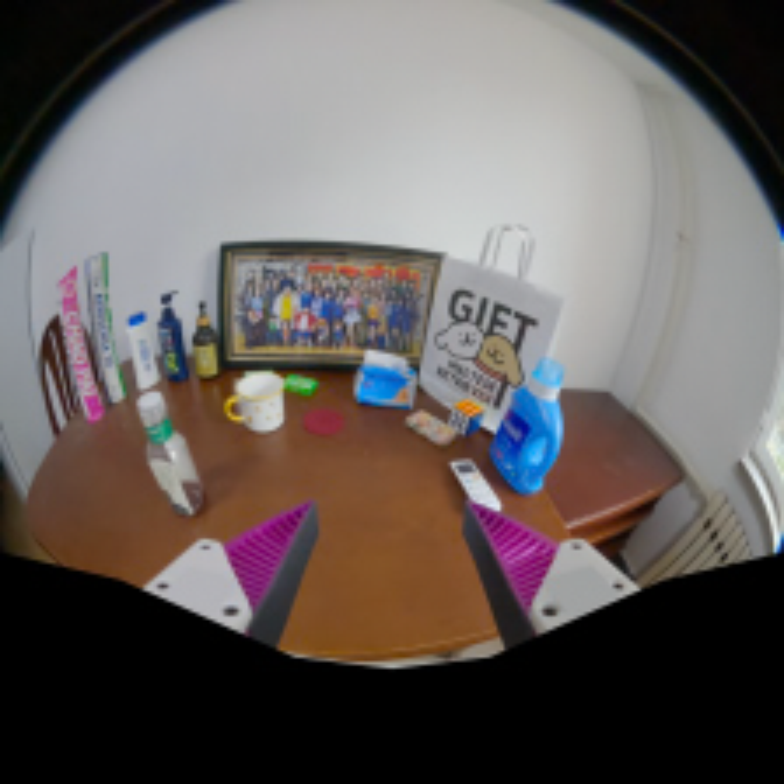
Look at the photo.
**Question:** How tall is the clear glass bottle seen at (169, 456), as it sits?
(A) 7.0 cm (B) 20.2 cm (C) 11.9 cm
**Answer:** B

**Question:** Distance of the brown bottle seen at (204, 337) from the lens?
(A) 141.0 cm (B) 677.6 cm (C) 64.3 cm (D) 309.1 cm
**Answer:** C

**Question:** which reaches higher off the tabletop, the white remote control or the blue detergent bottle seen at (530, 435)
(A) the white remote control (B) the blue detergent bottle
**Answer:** B

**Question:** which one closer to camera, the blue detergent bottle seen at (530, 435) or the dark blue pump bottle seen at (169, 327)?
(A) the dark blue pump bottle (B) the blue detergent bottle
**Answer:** B

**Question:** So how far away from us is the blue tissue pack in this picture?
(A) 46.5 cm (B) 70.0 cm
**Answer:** B

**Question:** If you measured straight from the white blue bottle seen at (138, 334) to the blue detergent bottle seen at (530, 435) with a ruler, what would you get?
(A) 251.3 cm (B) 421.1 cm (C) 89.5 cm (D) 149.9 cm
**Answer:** C

